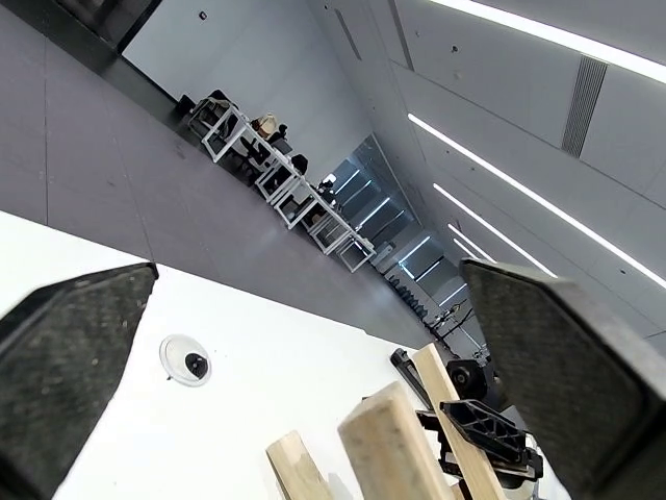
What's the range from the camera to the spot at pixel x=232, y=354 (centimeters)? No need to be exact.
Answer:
36
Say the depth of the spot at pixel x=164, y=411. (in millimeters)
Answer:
248
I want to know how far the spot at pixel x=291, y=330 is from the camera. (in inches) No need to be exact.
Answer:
21
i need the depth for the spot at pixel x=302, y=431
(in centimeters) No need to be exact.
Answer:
36
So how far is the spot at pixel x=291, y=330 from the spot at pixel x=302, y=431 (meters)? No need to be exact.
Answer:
0.19
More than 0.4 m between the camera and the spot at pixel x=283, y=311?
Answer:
yes
